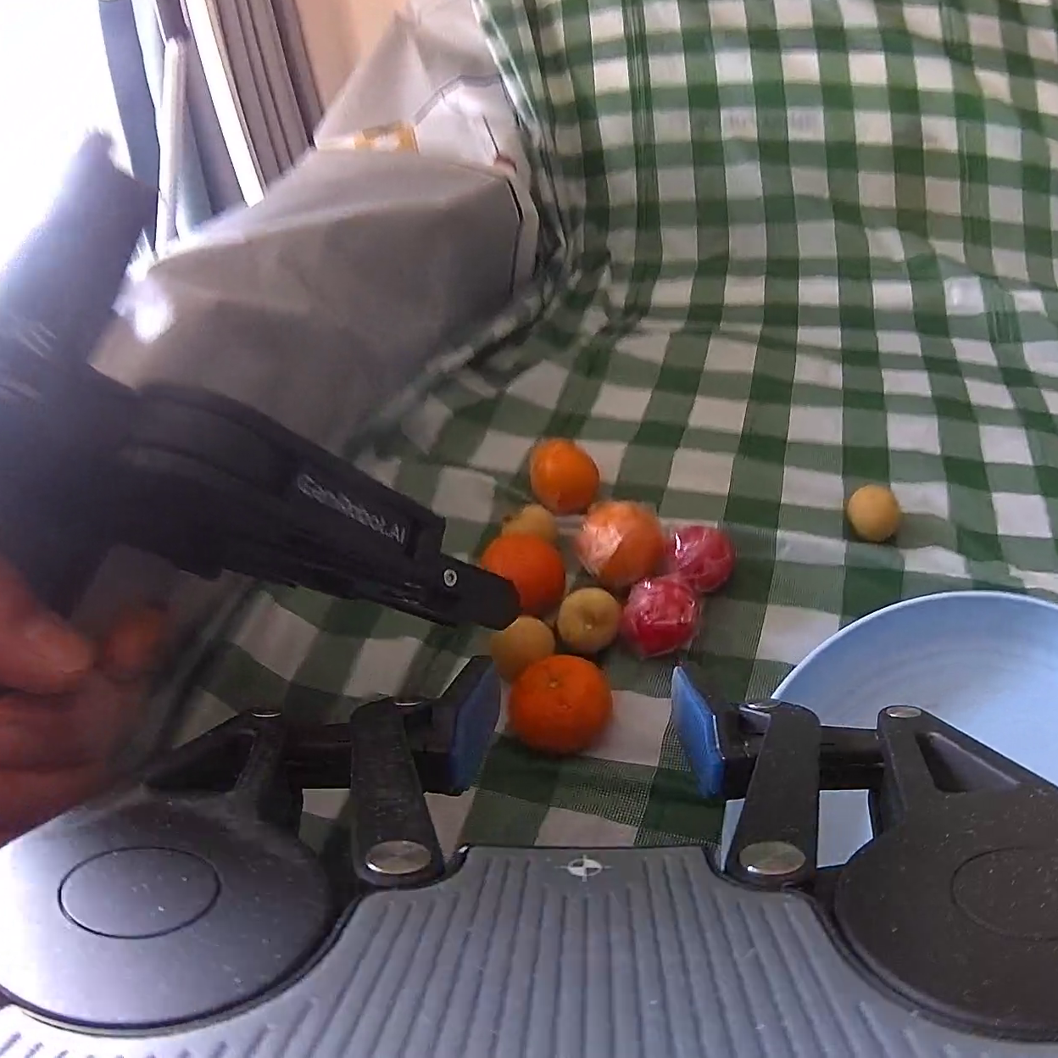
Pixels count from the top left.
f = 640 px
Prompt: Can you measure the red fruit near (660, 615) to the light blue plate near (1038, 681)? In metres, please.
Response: roughly 0.161 metres

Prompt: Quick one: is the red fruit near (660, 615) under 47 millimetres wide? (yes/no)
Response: Yes.

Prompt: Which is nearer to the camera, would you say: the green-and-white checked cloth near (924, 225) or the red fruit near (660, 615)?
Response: The red fruit, it seems.

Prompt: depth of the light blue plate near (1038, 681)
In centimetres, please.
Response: Depth: 20.2 centimetres.

